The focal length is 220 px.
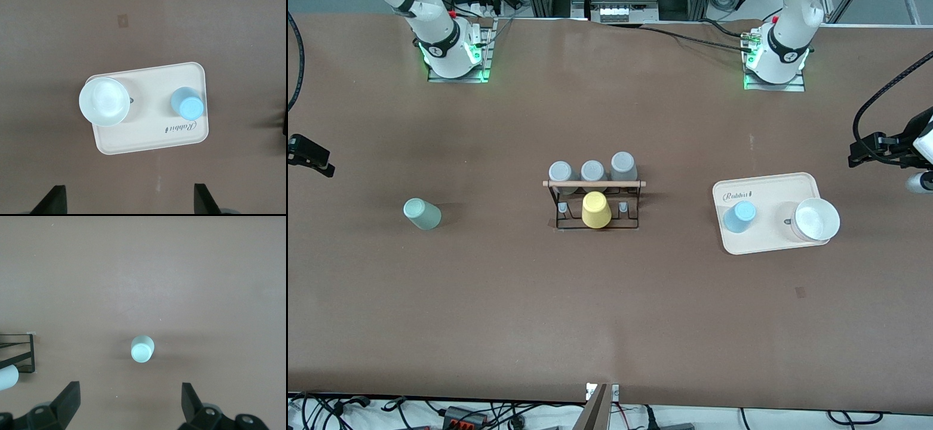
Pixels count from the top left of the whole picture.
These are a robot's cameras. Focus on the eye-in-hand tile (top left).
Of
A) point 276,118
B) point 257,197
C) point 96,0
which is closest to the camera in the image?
point 96,0

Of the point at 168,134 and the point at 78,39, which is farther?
the point at 168,134

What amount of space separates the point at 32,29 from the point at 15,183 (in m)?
0.436

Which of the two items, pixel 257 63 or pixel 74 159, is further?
pixel 74 159

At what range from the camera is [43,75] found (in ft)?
1.812

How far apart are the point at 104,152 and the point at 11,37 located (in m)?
0.376

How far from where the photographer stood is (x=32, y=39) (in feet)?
1.742

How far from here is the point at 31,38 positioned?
53.1cm

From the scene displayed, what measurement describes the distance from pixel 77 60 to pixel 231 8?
401 millimetres

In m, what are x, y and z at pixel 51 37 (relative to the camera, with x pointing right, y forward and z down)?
(-0.225, 0.530, -0.171)

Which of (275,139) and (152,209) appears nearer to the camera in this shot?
(275,139)

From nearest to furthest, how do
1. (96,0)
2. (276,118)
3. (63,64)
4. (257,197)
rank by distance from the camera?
(96,0), (63,64), (276,118), (257,197)

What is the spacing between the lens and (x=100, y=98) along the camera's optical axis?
55.1 centimetres

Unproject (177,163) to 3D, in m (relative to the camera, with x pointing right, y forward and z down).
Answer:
(0.097, 0.617, 0.163)

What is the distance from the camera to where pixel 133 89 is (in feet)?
1.847

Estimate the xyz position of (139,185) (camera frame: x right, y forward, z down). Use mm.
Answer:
(-10, 632, 230)

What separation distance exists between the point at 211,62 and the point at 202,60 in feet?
0.079

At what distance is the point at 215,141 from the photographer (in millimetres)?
602

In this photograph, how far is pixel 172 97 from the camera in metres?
0.555

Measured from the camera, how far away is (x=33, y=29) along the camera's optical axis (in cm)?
52.6

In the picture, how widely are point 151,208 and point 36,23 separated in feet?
1.973

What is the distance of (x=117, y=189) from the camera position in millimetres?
634

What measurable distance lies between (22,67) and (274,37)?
0.641m
